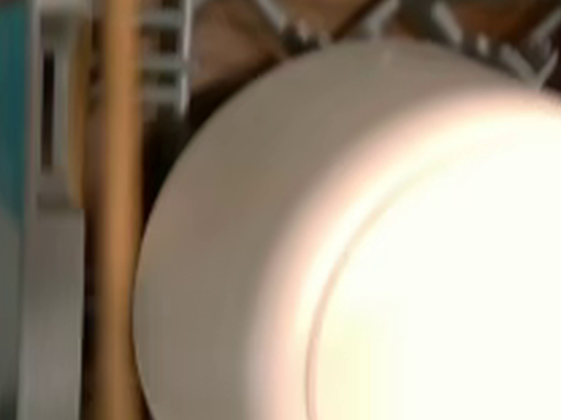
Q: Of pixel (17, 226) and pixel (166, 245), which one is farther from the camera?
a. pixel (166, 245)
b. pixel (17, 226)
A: a. pixel (166, 245)
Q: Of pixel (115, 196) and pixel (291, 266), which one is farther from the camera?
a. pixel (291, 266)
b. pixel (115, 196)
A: b. pixel (115, 196)
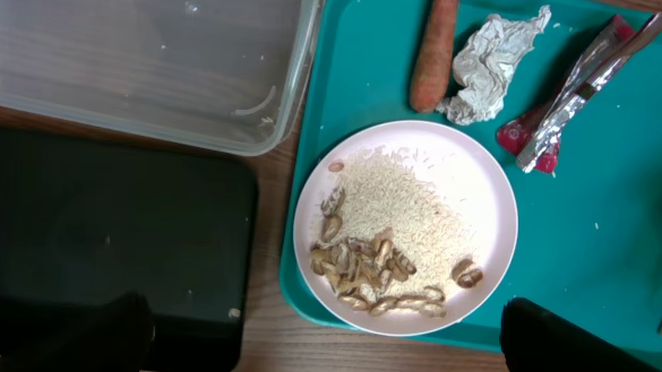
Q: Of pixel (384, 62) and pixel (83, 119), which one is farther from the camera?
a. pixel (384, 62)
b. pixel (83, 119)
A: a. pixel (384, 62)
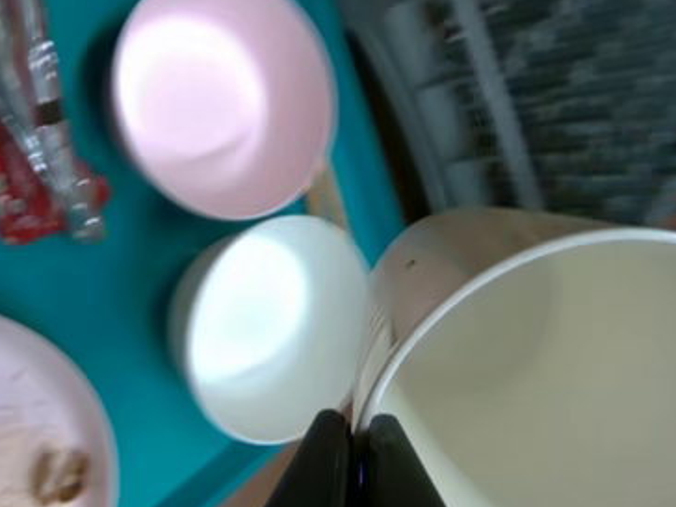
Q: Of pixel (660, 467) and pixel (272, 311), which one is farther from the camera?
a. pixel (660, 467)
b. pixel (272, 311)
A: b. pixel (272, 311)
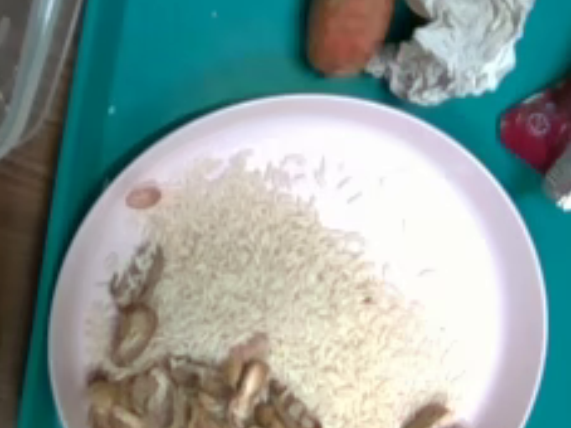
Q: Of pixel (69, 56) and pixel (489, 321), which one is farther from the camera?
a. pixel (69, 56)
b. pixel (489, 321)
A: b. pixel (489, 321)
